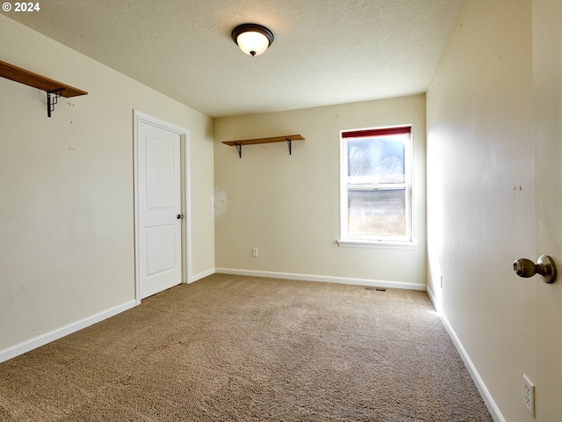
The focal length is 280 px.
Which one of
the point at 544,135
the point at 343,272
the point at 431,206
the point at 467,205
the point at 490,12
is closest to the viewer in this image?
the point at 544,135

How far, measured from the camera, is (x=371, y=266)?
12.0ft

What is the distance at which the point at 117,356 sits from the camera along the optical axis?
200 centimetres

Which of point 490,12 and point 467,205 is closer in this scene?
point 490,12

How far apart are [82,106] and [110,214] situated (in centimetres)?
100

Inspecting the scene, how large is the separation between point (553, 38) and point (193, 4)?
2.00 meters

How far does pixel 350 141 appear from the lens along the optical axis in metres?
3.83

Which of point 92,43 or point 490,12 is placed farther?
point 92,43

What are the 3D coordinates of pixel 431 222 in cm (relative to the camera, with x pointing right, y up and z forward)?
(166, -13, 308)

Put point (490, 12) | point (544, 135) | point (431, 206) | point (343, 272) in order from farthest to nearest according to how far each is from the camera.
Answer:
point (343, 272) > point (431, 206) > point (490, 12) > point (544, 135)

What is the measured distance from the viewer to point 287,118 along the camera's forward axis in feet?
13.1

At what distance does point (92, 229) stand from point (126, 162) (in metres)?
0.78

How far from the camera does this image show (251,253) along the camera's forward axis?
13.8 ft

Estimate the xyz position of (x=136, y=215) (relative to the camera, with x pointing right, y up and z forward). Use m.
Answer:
(-1.56, -0.05, 3.03)

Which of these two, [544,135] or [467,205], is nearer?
[544,135]

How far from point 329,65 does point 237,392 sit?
2.78 meters

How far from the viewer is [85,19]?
203cm

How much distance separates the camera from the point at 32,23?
2.06 meters

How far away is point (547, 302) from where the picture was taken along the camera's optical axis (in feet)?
2.29

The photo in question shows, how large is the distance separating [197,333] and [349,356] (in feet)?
4.10

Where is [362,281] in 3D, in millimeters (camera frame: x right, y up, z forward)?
(1073, -933, 3693)

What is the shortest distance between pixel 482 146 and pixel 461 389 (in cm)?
139

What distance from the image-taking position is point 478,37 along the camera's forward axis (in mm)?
1608
